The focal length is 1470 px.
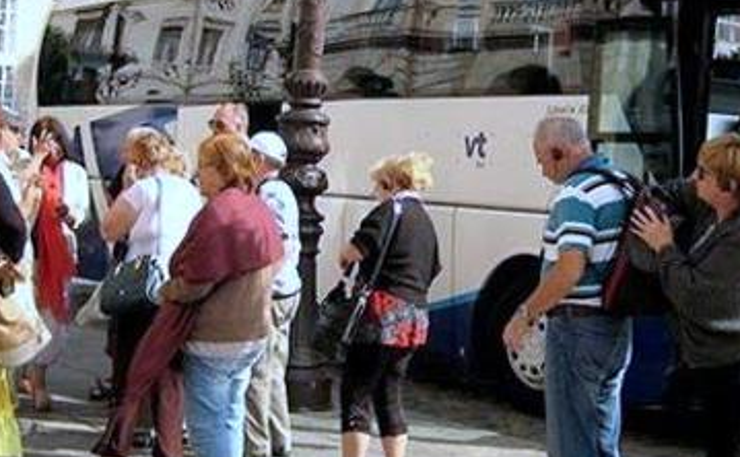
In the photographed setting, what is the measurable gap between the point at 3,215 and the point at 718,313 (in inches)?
105

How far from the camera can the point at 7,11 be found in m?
73.8

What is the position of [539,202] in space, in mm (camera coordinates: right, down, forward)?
(1189, -181, 10291)

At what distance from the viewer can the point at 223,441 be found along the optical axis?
594 centimetres

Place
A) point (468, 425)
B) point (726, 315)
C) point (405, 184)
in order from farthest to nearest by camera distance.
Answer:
point (468, 425)
point (405, 184)
point (726, 315)

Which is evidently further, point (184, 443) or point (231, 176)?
point (184, 443)

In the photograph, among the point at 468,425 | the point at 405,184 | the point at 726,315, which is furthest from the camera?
the point at 468,425

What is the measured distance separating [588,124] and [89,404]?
12.2 feet

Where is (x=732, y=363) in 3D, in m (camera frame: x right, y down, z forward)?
(1.31, 0.49, 5.30)

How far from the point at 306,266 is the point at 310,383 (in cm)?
77

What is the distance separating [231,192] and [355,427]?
1.35 meters

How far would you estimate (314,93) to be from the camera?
936 centimetres

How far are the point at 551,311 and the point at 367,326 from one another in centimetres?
136

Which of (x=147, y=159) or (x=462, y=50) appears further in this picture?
(x=462, y=50)

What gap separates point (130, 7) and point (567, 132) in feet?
37.5

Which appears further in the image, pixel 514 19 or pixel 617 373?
pixel 514 19

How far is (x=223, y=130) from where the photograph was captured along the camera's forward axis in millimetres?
7063

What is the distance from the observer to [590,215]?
5.38m

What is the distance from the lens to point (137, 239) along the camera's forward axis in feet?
24.6

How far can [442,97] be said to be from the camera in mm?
11164

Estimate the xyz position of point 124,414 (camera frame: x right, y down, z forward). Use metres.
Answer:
(-1.17, 0.89, 7.05)

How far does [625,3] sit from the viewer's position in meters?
9.60

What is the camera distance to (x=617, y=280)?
539 centimetres
